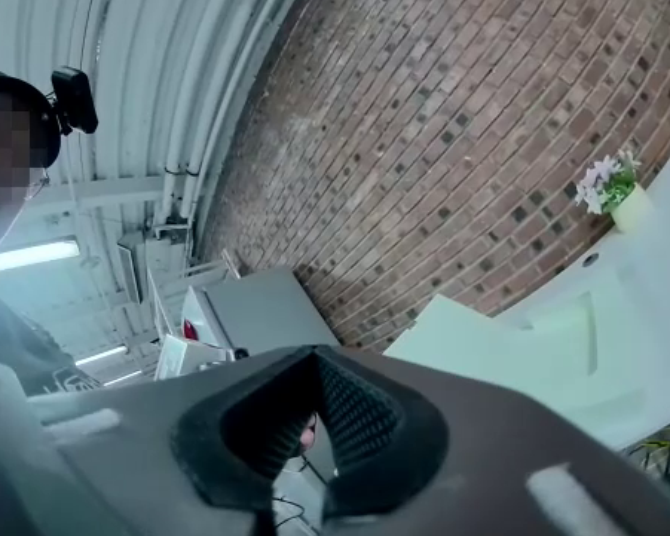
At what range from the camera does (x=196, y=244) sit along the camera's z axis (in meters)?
2.19

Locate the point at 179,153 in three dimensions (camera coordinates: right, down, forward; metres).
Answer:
(-1.015, -0.726, 1.142)

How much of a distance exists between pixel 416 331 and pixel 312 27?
1411 millimetres

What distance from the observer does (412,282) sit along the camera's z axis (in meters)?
0.90

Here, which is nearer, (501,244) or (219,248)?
(501,244)

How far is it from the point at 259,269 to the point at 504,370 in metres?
1.45

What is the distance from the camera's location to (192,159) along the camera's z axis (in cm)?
125.5

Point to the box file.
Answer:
[538, 340]

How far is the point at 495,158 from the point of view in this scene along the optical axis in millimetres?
593

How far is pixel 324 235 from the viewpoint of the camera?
3.608ft

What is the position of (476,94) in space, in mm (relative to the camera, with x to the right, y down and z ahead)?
(482, -547, 549)

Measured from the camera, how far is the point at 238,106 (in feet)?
3.96

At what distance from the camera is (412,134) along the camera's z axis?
2.362 ft

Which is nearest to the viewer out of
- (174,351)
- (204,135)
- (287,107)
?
(174,351)

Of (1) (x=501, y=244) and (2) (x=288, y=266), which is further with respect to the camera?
(2) (x=288, y=266)

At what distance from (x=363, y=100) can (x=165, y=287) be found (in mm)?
1623

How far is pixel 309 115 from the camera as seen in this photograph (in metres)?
0.94

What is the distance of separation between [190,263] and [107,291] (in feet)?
4.52
